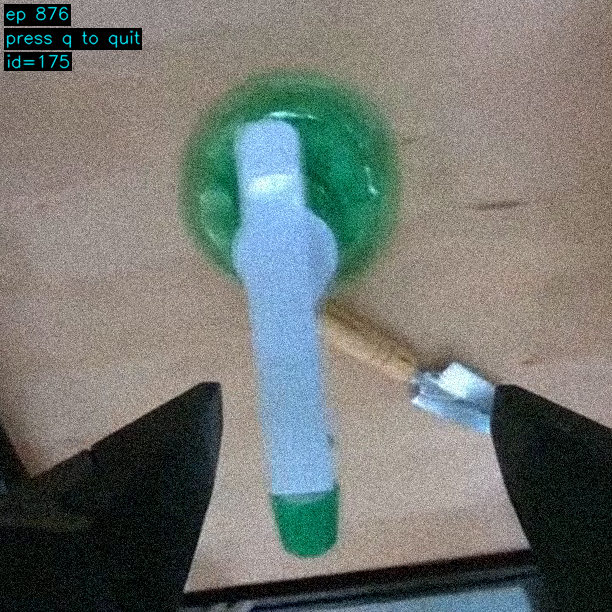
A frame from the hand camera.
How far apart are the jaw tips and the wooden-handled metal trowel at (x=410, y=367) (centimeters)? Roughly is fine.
about 19 centimeters

